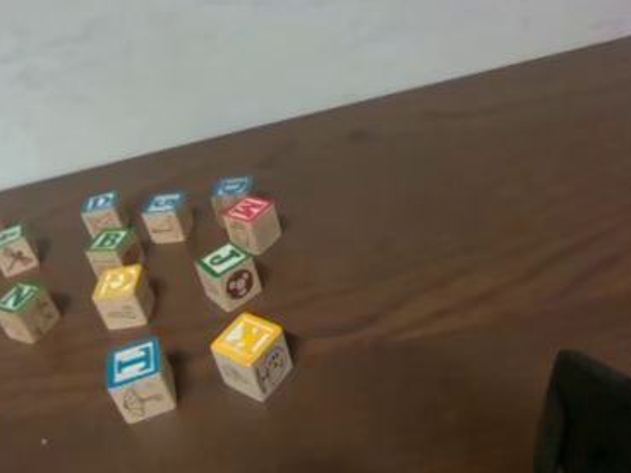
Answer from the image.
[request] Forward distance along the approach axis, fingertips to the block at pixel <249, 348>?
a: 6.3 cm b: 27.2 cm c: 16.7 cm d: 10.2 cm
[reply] c: 16.7 cm
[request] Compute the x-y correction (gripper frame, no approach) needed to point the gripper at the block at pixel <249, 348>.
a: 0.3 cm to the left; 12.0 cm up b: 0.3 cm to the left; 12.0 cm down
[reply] b: 0.3 cm to the left; 12.0 cm down
